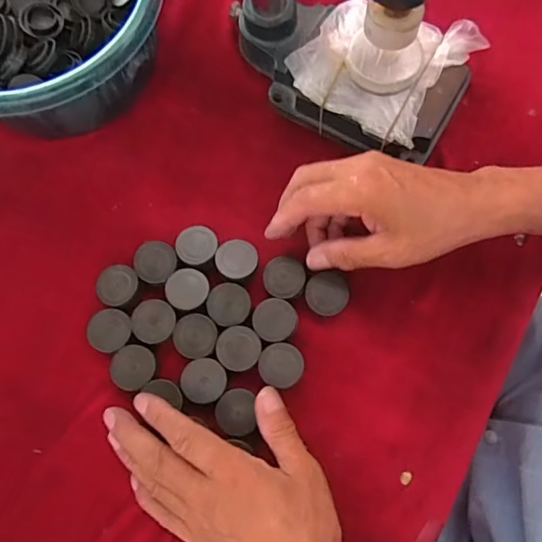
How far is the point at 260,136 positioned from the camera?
41.7cm

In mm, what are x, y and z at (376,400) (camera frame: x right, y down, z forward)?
(79, 97, 351)

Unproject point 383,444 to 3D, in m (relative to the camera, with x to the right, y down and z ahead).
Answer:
(0.083, 0.127, 0.344)

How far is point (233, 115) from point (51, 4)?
18.0 centimetres

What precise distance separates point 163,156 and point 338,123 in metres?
0.151

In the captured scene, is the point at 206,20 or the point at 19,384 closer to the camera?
the point at 19,384

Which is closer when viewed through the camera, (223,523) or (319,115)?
(223,523)

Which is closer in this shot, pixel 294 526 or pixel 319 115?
pixel 294 526

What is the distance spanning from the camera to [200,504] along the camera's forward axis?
0.304m

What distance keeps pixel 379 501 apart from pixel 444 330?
0.134 meters

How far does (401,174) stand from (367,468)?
0.208 meters

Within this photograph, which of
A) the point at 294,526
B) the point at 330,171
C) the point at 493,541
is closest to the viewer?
the point at 294,526

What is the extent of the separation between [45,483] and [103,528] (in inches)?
2.13

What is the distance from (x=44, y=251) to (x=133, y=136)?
121 millimetres

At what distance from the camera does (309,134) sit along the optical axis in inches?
16.26

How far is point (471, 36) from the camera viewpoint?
0.380 meters

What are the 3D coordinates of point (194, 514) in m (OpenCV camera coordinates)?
(-0.049, 0.156, 0.307)

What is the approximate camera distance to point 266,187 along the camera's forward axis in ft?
1.335

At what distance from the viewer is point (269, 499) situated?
0.294 metres

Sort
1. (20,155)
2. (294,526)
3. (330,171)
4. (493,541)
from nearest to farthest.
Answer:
(294,526)
(330,171)
(493,541)
(20,155)

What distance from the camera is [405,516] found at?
32.9 cm

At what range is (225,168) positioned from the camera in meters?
0.414

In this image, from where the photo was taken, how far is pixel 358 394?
1.154 ft
